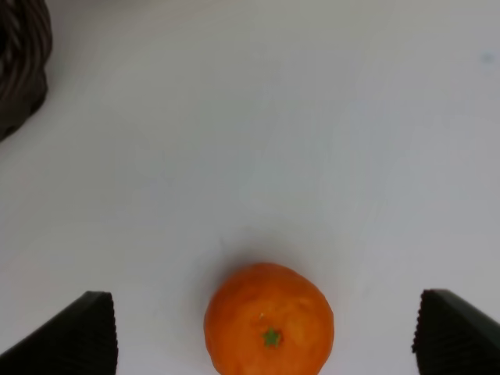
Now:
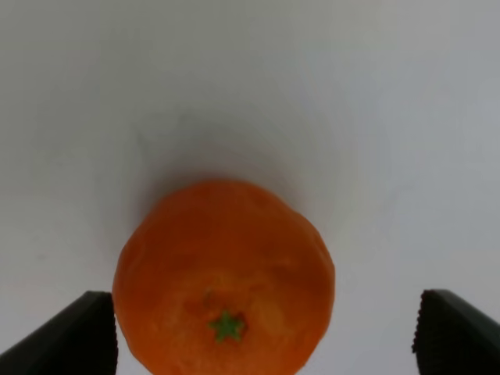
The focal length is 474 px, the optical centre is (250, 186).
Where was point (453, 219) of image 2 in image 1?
[402, 306]
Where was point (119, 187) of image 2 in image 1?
[202, 272]
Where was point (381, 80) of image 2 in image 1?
[350, 218]
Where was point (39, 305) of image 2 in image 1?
[146, 347]
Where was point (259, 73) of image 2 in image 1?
[283, 211]
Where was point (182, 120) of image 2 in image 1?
[240, 235]
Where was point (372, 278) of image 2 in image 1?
[353, 344]
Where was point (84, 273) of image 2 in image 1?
[175, 326]
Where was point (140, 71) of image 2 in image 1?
[220, 208]
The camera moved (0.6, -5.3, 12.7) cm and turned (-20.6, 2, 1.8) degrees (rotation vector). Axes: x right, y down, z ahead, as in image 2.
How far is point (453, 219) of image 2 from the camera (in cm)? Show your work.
Same point in image 1: (402, 306)
Lens distortion: small
Corrected for the turn = (402, 306) rotated by (20.6, -2, -1.8) degrees = (381, 128)
Disparity in y = 128 - 219 = -91 px
Pixels from centre = 128 - 186 = -58 px
Depth = (focal length · move down - pixels from centre · move ahead) / disparity = (474 · (-5.3) - (-58) · 12.7) / (-91) = (-2512.2 - (-736.6)) / (-91) = -1775.6 / (-91) = 19.5 cm
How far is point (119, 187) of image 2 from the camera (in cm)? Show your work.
Same point in image 1: (202, 272)
Lens distortion: small
Corrected for the turn = (202, 272) rotated by (20.6, -2, -1.8) degrees = (185, 101)
Disparity in y = 101 - 187 = -86 px
Pixels from centre = 101 - 186 = -85 px
Depth = (focal length · move down - pixels from centre · move ahead) / disparity = (474 · (-5.3) - (-85) · 12.7) / (-86) = (-2512.2 - (-1079.5)) / (-86) = -1432.7 / (-86) = 16.7 cm
